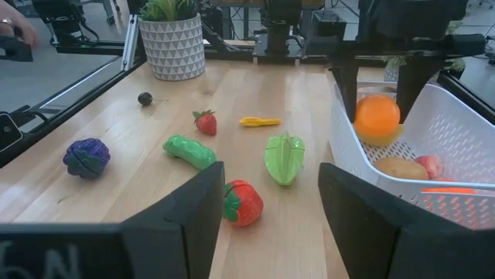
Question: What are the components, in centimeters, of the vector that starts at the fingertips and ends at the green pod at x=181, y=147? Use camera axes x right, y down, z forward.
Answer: -9.7, -0.6, 22.5

